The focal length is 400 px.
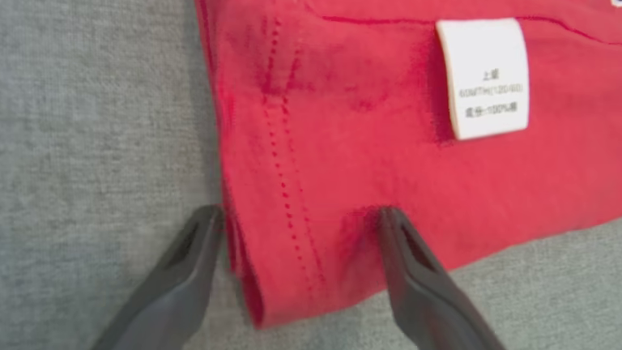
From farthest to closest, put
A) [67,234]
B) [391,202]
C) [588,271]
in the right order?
1. [588,271]
2. [391,202]
3. [67,234]

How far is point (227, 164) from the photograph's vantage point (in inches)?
3.66

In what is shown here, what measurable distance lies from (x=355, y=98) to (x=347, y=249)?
41mm

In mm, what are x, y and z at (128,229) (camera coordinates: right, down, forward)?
(-40, 12, 84)

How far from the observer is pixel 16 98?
0.078m

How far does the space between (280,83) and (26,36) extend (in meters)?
0.056

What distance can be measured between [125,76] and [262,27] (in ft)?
0.108

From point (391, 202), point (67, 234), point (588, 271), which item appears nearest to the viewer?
point (67, 234)

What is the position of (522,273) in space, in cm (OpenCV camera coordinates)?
(7.2, 3.3, 13.5)

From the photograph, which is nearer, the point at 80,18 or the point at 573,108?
the point at 80,18

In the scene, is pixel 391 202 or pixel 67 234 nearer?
pixel 67 234

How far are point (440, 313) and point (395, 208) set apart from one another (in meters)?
0.031

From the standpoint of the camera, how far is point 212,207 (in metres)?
0.091

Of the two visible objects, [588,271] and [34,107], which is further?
[588,271]

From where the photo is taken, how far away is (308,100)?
4.08 inches

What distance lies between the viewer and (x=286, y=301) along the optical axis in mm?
93

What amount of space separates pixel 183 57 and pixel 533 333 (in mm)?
141

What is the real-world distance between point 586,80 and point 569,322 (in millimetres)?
87

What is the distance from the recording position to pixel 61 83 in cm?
8.2

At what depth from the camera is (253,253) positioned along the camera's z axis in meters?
0.091

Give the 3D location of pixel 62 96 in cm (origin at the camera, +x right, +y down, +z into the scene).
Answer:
(-5.3, -1.7, 8.2)

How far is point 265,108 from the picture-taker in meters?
0.098

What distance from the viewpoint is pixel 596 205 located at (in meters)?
0.148
